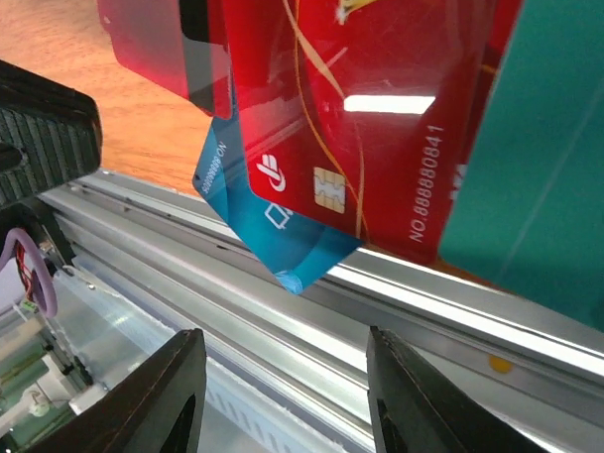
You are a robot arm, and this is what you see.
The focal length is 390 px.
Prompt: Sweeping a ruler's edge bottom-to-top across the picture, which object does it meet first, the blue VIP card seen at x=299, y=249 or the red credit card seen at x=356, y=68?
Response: The blue VIP card.

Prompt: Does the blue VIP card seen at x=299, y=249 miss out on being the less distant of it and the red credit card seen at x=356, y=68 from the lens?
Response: Yes.

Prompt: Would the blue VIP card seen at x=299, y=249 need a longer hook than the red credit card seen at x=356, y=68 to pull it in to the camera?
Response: Yes.

